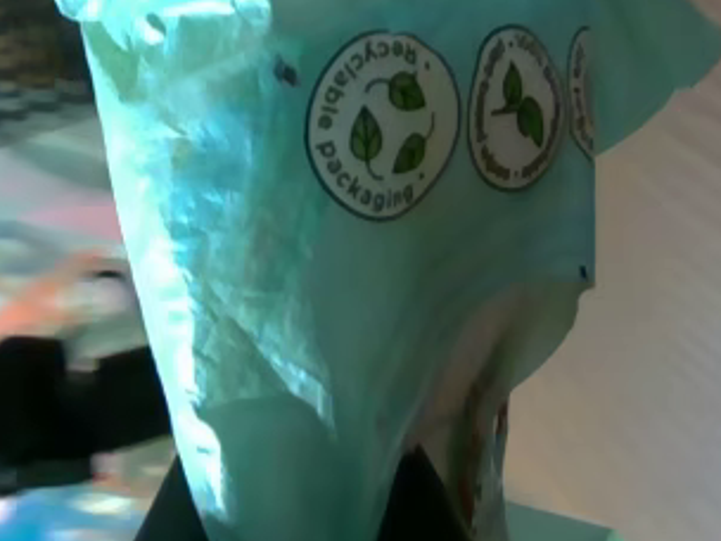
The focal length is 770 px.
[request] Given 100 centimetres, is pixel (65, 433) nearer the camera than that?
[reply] Yes
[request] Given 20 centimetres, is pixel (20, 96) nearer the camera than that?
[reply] No
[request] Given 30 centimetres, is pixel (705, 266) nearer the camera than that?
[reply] Yes
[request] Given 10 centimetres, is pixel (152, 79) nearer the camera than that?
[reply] Yes
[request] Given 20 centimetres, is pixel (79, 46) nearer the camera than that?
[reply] No
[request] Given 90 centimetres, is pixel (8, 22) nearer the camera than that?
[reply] Yes
